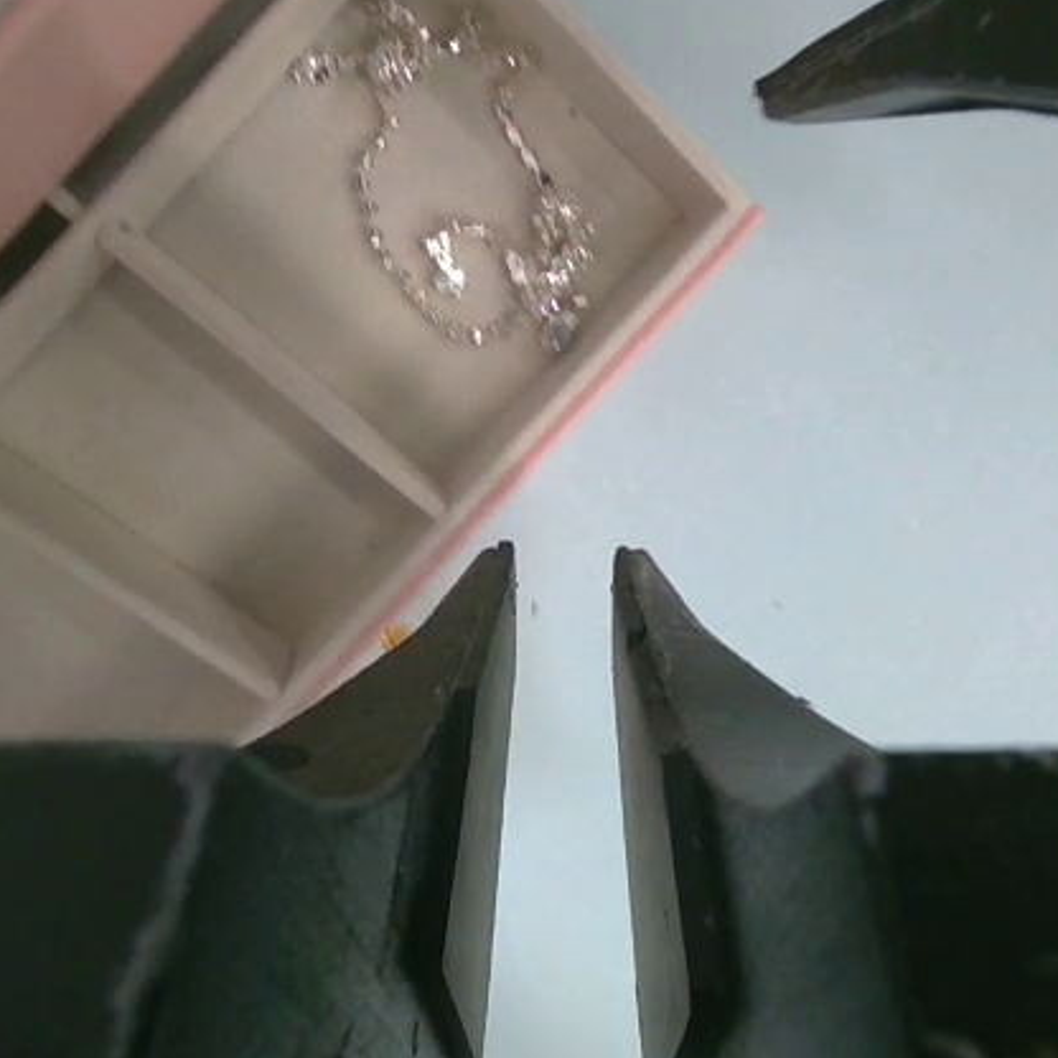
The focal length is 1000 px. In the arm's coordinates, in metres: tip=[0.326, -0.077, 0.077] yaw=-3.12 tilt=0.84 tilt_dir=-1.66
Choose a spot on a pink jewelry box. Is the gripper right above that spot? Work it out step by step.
Pink jewelry box: pixel (151, 504)
Going straight down, the gripper lands at: (522, 528)
Gap right in the picture ≈ -0.075 m
Gap up in the picture ≈ 0.008 m
Picture right, in the arm's axes = (cos(yaw), sin(yaw)) = (cos(-3.12), sin(-3.12)) = (-1.000, -0.022)
Picture up, in the arm's axes = (-sin(yaw), cos(yaw)) = (0.022, -1.000)
Move = gap right × picture right + gap up × picture up = -0.075 × (-1.000, -0.022) + 0.008 × (0.022, -1.000) = (0.075, -0.006) m
Goal = tip + move = (0.326, -0.077) + (0.075, -0.006) = (0.401, -0.083) m
Distance to move = √(0.075² + (-0.006)²) = 0.075 m
Lined up (within 0.02 m)? 0.075 ≥ 0.02, so no
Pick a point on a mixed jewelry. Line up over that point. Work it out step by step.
Mixed jewelry: pixel (542, 260)
Going straight down, the gripper lands at: (522, 528)
Gap right in the picture ≈ 0.003 m
Gap up in the picture ≈ 0.056 m
Picture right, in the arm's axes = (cos(yaw), sin(yaw)) = (cos(-3.12), sin(-3.12)) = (-1.000, -0.022)
Picture up, in the arm's axes = (-sin(yaw), cos(yaw)) = (0.022, -1.000)
Move = gap right × picture right + gap up × picture up = 0.003 × (-1.000, -0.022) + 0.056 × (0.022, -1.000) = (-0.002, -0.056) m
Goal = tip + move = (0.326, -0.077) + (-0.002, -0.056) = (0.324, -0.133) m
Distance to move = √((-0.002)² + (-0.056)²) = 0.056 m
Lined up before the move (within 0.02 m)? 0.056 ≥ 0.02, so no
